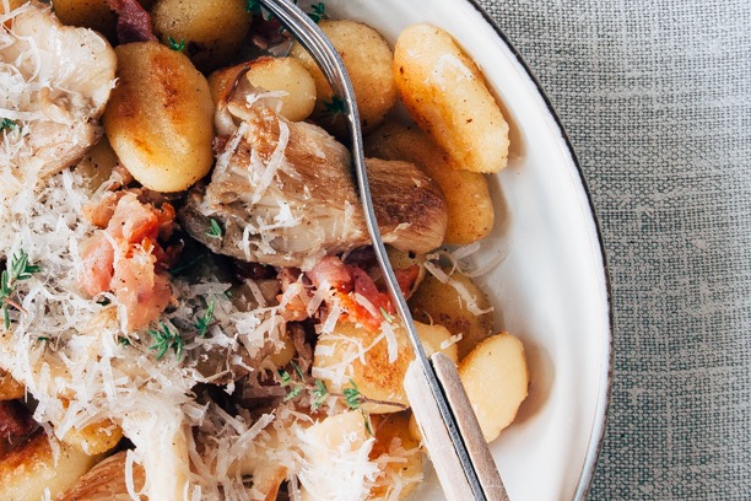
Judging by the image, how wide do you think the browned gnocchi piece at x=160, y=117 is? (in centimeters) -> Looks like 2.0 cm.
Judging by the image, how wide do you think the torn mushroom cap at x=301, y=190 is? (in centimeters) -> Looks like 2.7 cm.
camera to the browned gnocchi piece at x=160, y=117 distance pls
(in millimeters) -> 264 mm or so.
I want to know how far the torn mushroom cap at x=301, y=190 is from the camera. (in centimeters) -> 26.9 cm from the camera.
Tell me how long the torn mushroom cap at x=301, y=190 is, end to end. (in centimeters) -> close to 4.5 cm
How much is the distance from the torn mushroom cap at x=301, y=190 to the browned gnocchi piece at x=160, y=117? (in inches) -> Close to 1.2 in.
